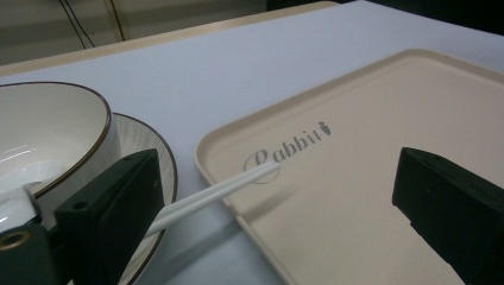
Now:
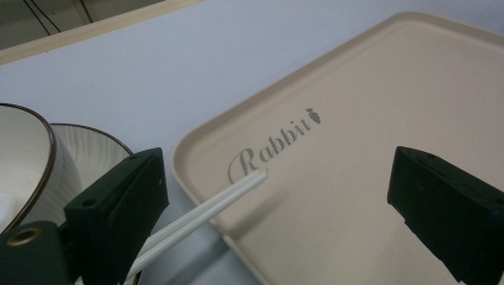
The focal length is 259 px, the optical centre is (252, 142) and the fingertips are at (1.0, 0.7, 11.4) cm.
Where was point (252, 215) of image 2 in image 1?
[263, 204]
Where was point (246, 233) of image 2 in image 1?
[258, 218]
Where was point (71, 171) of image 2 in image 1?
[117, 148]
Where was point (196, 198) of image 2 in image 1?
[214, 183]
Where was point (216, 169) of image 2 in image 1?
[233, 164]
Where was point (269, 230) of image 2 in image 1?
[278, 219]
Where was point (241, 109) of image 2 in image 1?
[259, 117]
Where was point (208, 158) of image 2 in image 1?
[227, 154]
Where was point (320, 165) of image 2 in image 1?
[328, 169]
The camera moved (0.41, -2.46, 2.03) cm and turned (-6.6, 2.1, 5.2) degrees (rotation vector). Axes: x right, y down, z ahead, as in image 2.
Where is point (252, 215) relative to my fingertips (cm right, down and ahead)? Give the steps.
Same point in image 1: (263, 204)
Lens distortion: small
Without the rotation = (263, 204) rotated by (6.6, -2.1, -5.2) degrees = (257, 172)
Shift in y = 172 - 215 = -43 px
Pixels from centre = 172 - 142 = 30 px
Depth = (focal length × move down - pixels from centre × move ahead) / shift = (259 × (-2.46) - 30 × 2.03) / (-43) = (-637.14 - 60.9) / (-43) = -698.04 / (-43) = 16.2 cm
Right of the camera = (x - centre x) × depth / focal length = (252 - 252) × 16.2 / 259 = 0.0 cm
Down from the camera = (y - centre y) × depth / focal length = (215 - 142) × 16.2 / 259 = 4.6 cm
From the fingertips = (right, down, depth) - fingertips = (0.0, 4.6, 16.2) - (1.0, 0.7, 11.4) = (-1.0, 3.9, 4.8) cm
Would the fingertips close on that exact spot? no
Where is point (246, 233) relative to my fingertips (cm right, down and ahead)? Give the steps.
Same point in image 1: (258, 218)
Lens distortion: small
Without the rotation = (258, 218) rotated by (6.6, -2.1, -5.2) degrees = (254, 186)
Shift in y = 186 - 233 = -47 px
Pixels from centre = 186 - 142 = 44 px
Depth = (focal length × move down - pixels from centre × move ahead) / shift = (259 × (-2.46) - 44 × 2.03) / (-47) = (-637.14 - 89.32) / (-47) = -726.46 / (-47) = 15.5 cm
Right of the camera = (x - centre x) × depth / focal length = (246 - 252) × 15.5 / 259 = -0.4 cm
Down from the camera = (y - centre y) × depth / focal length = (233 - 142) × 15.5 / 259 = 5.4 cm
From the fingertips = (right, down, depth) - fingertips = (-0.4, 5.4, 15.5) - (1.0, 0.7, 11.4) = (-1.4, 4.7, 4.1) cm
Would the fingertips close on that exact spot? no
